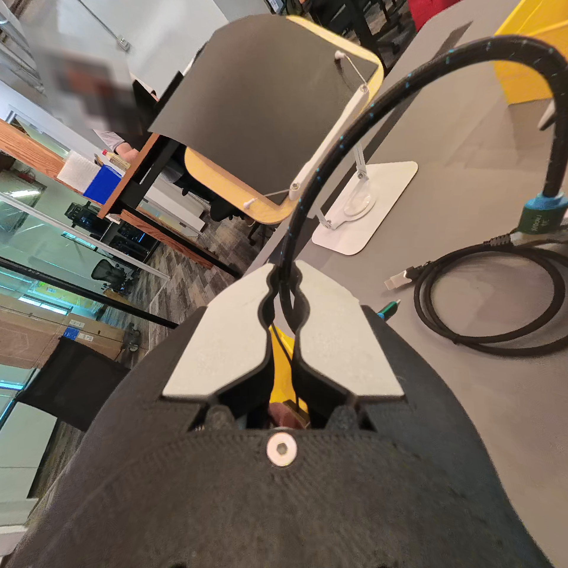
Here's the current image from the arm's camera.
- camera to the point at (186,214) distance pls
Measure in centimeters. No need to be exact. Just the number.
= 383
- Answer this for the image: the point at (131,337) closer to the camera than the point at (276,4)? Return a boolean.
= false
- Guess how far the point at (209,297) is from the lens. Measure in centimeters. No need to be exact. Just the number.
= 258
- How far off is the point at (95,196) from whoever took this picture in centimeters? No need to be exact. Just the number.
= 137
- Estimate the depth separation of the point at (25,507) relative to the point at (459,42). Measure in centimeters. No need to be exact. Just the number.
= 270
